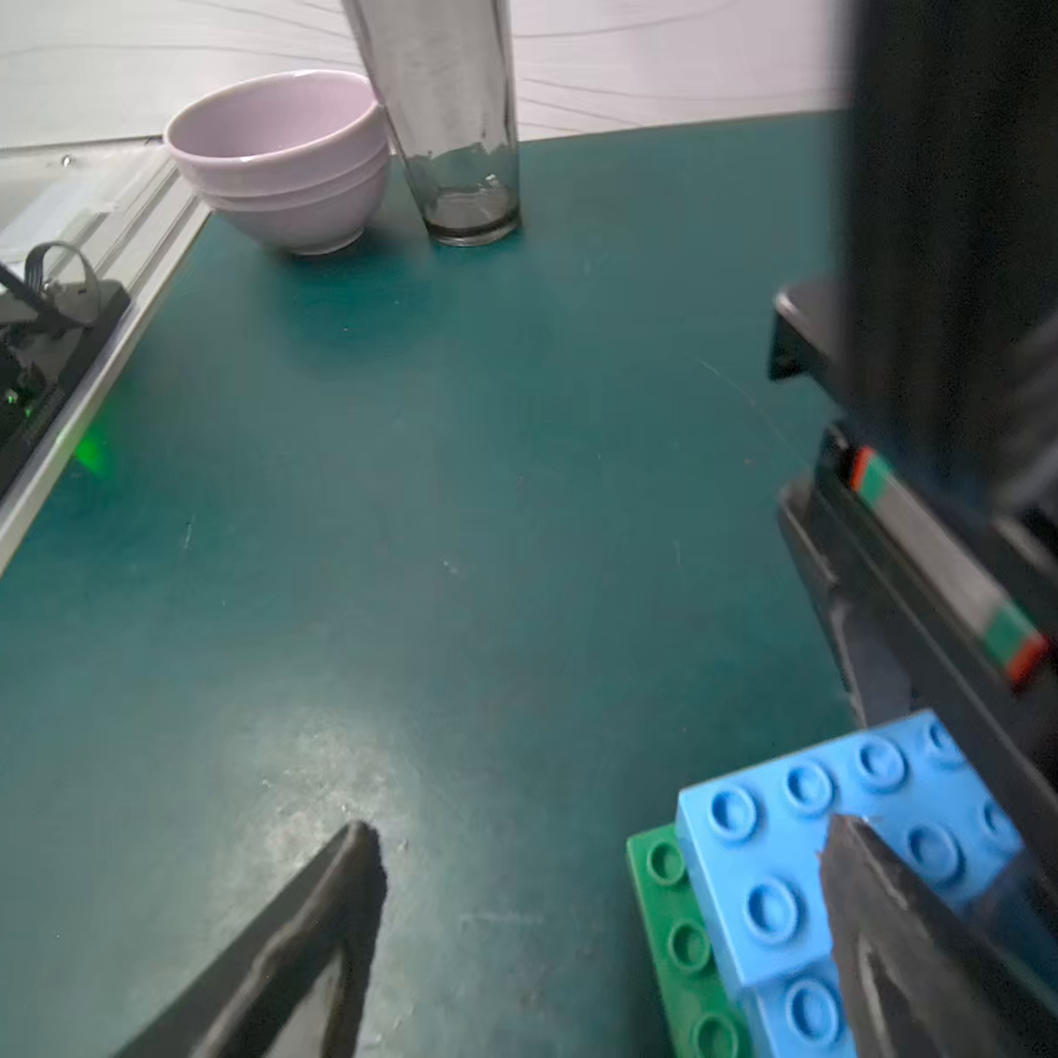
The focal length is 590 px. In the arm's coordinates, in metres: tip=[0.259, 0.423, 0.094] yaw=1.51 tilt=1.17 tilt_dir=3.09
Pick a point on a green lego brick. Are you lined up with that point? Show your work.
Green lego brick: pixel (705, 1019)
Where the gripper would land if it went straight down: (598, 947)
Gap right in the image ~ 0.021 m
Gap up in the image ~ -0.016 m
Image right, in the arm's axes = (cos(yaw), sin(yaw)) = (cos(1.51), sin(1.51)) = (0.061, 0.998)
Image up, in the arm's axes = (-sin(yaw), cos(yaw)) = (-0.998, 0.061)
Move = gap right * image right + gap up * image up = 0.021 * (0.061, 0.998) + (-0.016) * (-0.998, 0.061) = (0.017, 0.020) m
New position = tip + move = (0.259, 0.423) + (0.017, 0.020) = (0.276, 0.443) m
Distance to move = sqrt(0.017**2 + 0.020**2) = 0.026 m
Lined up (within 0.02 m)? 0.026 >= 0.02, so no
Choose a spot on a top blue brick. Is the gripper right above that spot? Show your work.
Top blue brick: pixel (741, 824)
Where the gripper would land if it went straight down: (598, 947)
Gap right in the image ~ 0.029 m
Gap up in the image ~ 0.015 m
Image right, in the arm's axes = (cos(yaw), sin(yaw)) = (cos(1.51), sin(1.51)) = (0.061, 0.998)
Image up, in the arm's axes = (-sin(yaw), cos(yaw)) = (-0.998, 0.061)
Move = gap right * image right + gap up * image up = 0.029 * (0.061, 0.998) + 0.015 * (-0.998, 0.061) = (-0.013, 0.030) m
New position = tip + move = (0.259, 0.423) + (-0.013, 0.030) = (0.246, 0.453) m
Distance to move = sqrt((-0.013)**2 + 0.030**2) = 0.033 m
Lined up (within 0.02 m)? 0.033 >= 0.02, so no
